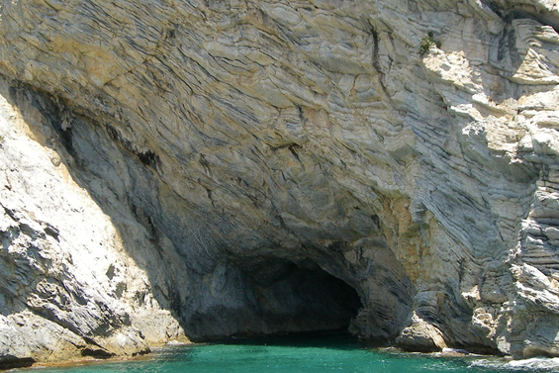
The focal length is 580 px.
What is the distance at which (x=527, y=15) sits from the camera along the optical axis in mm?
19599

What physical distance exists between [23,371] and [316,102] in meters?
14.2

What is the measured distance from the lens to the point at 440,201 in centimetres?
2094

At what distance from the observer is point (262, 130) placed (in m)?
25.0

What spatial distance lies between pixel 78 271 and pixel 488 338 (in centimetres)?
1448

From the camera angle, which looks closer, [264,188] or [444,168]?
[444,168]

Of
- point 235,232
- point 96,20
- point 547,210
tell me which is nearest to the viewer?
point 547,210

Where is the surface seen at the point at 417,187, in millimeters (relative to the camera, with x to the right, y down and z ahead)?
(5094, 31, 21679)

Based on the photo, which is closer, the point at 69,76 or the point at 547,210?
the point at 547,210

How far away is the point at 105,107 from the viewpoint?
26.8 meters

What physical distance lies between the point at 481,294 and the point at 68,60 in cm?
1957

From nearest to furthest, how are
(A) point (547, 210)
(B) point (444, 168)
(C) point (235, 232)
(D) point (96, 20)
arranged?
(A) point (547, 210), (B) point (444, 168), (D) point (96, 20), (C) point (235, 232)

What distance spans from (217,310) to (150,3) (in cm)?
1555

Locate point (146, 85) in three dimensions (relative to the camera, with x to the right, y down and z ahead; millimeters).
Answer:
(-5961, -4538, 25883)

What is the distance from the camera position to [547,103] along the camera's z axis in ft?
60.6

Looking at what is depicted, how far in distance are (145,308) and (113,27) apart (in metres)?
12.2

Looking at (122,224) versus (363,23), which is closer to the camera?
(363,23)

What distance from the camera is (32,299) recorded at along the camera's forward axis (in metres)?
19.4

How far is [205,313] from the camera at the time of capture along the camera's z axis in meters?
29.6

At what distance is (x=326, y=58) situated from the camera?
22612mm

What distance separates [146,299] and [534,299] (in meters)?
15.9

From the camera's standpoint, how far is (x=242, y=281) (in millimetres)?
32269

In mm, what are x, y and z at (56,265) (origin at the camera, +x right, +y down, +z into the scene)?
(-7825, 2779, 20327)
